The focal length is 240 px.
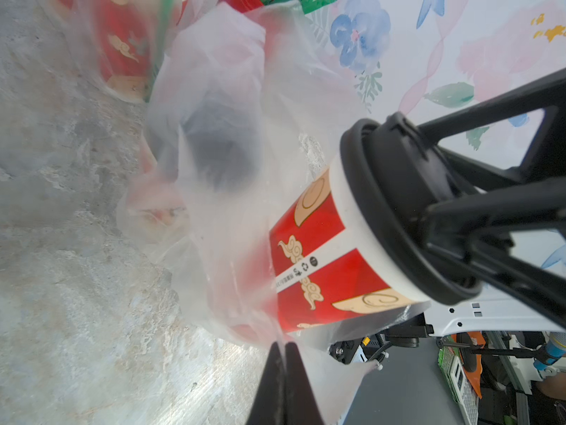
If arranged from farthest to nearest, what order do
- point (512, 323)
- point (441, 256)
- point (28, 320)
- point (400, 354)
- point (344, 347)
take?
point (400, 354) > point (344, 347) > point (512, 323) > point (28, 320) > point (441, 256)

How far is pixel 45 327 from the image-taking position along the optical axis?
8.75 inches

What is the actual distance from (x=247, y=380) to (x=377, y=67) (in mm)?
647

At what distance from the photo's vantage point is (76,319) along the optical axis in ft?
0.78

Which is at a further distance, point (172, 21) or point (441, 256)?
point (172, 21)

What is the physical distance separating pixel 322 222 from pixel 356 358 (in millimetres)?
446

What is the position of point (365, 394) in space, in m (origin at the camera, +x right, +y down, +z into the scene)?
(0.155, 0.317, 0.434)

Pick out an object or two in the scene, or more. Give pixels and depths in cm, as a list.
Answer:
- held cup [325, 258]: 10.4 cm

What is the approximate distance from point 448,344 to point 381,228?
79.5 centimetres

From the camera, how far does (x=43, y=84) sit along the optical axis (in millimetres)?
277

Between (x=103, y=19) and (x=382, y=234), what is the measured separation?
314 millimetres

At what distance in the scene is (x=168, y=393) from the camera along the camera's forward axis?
263 millimetres

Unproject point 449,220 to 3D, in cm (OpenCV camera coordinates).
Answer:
(5.2, 0.3, 7.3)

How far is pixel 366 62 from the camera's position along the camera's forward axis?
57.7 cm

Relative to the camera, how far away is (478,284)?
3.41 inches

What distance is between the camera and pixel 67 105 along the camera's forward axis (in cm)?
28.5

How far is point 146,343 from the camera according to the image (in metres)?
0.26

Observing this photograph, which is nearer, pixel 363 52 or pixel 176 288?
pixel 176 288
